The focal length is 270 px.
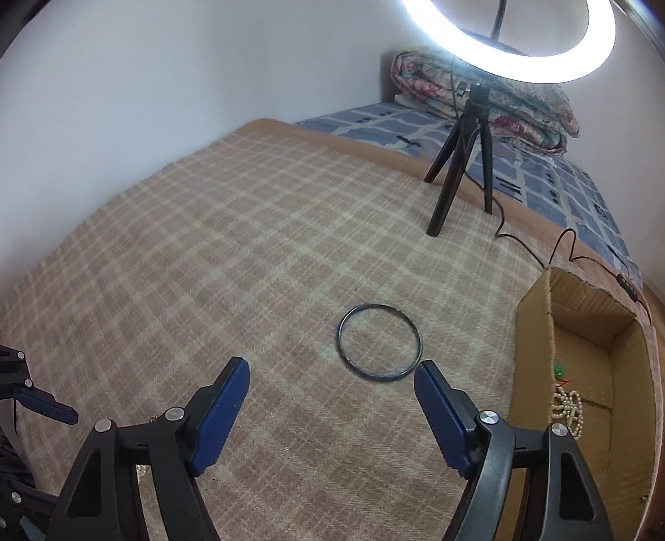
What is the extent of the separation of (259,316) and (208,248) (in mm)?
113

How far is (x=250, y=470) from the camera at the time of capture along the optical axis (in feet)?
0.438

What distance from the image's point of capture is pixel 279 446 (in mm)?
147

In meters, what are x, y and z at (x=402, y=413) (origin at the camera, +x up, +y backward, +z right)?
(-0.099, -0.165, 0.049)

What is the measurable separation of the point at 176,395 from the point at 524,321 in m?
0.298

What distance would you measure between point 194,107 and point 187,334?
1.556 feet

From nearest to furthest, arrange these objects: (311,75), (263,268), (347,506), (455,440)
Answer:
(455,440), (347,506), (263,268), (311,75)

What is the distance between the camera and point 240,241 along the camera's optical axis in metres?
0.282

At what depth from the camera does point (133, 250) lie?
27.2cm

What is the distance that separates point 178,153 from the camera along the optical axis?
45.4cm

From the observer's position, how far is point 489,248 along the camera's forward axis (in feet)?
0.968

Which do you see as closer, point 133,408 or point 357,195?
point 133,408

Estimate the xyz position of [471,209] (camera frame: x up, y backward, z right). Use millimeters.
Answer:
(93, -353, 203)

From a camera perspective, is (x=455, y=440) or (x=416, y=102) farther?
(x=416, y=102)

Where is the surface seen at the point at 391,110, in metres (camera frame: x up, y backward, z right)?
(0.584, -0.844, 0.213)

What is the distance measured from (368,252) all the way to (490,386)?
0.173m

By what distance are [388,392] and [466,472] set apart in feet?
0.422

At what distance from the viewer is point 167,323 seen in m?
0.207

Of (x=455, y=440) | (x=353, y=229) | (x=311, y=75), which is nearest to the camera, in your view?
(x=455, y=440)

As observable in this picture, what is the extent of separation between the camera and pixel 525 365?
0.163 metres

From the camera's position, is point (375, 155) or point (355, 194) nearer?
point (355, 194)

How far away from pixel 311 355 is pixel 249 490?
111mm

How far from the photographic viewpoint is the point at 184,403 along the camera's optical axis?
0.161m
